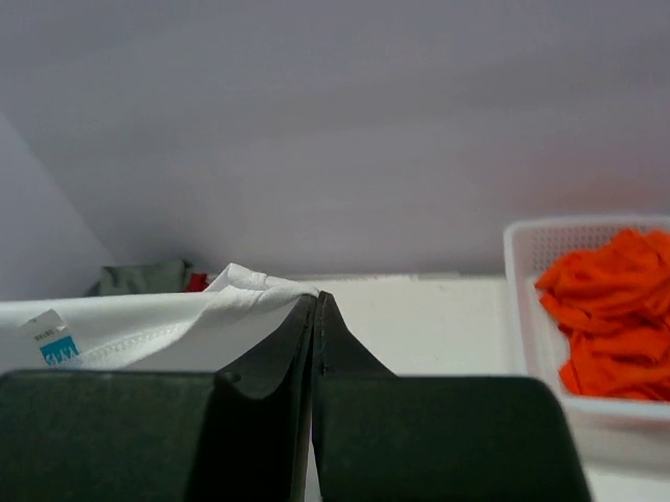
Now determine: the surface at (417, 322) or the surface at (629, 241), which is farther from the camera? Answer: surface at (417, 322)
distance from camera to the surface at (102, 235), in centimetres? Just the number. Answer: 99.7
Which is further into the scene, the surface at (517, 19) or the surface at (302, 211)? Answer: surface at (302, 211)
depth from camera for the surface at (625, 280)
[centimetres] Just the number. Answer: 57.0
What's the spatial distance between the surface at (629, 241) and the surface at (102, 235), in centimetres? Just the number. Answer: 108.3
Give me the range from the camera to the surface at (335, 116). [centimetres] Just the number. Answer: 65.5
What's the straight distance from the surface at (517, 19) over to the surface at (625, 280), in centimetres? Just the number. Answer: 38.3
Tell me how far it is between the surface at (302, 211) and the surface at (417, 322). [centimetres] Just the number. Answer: 30.2
